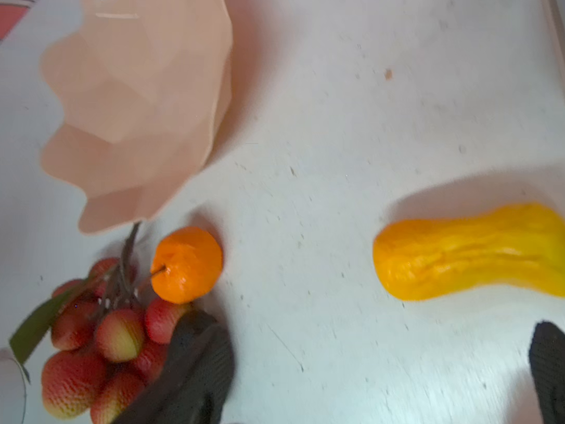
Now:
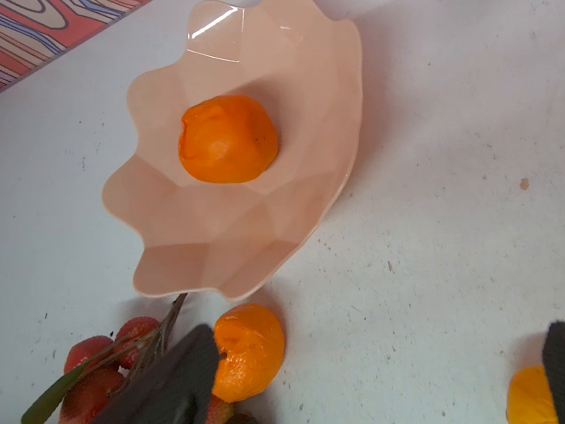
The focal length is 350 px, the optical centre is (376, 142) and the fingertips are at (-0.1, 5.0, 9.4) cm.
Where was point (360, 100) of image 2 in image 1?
[231, 27]
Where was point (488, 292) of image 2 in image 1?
[367, 173]
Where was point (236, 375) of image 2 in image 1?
[177, 281]
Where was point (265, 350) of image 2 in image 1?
[197, 258]
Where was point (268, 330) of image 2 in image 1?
[200, 243]
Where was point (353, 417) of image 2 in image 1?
[279, 294]
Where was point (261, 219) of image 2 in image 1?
[184, 154]
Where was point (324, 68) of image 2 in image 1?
[208, 4]
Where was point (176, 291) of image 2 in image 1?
[118, 227]
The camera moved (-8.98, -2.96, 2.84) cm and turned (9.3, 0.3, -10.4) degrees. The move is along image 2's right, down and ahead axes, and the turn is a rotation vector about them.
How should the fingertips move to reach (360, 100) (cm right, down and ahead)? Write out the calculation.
Same point in image 1: (231, 27)
Lens distortion: small
Corrected for the turn = (231, 27) rotated by (-9.3, -0.3, 10.4) degrees = (252, 64)
Parallax in x = 252 − 360 = -108 px
Pixels from centre = 252 − 376 = -124 px
Depth = (focal length × move right − pixels from centre × move ahead) ÷ parallax = (350 × (-8.98) − (-124) × 2.84) ÷ (-108) = (-3143 − (-352.16)) ÷ (-108) = -2790.84 ÷ (-108) = 25.8 cm
Right of the camera ≈ -1.2 cm
Down from the camera ≈ -2.9 cm
From the fingertips = (right, down, depth) − fingertips = (-1.2, -2.9, 25.8) − (-0.1, 5.0, 9.4) = (-1.1, -7.9, 16.4) cm
Would the fingertips close on that exact spot? no
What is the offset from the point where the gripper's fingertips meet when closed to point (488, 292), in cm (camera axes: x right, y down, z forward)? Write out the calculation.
Same point in image 1: (367, 173)
Lens distortion: small
Corrected for the turn = (367, 173) rotated by (-9.3, -0.3, 10.4) degrees = (354, 229)
Parallax in x = 354 − 488 = -134 px
Pixels from centre = 354 − 376 = -22 px
Depth = (focal length × move right − pixels from centre × move ahead) ÷ parallax = (350 × (-8.98) − (-22) × 2.84) ÷ (-134) = (-3143 − (-62.48)) ÷ (-134) = -3080.52 ÷ (-134) = 23.0 cm
Right of the camera ≈ 7.4 cm
Down from the camera ≈ 9.3 cm
From the fingertips = (right, down, depth) − fingertips = (7.4, 9.3, 23.0) − (-0.1, 5.0, 9.4) = (7.5, 4.3, 13.6) cm
Would the fingertips close on that exact spot? no
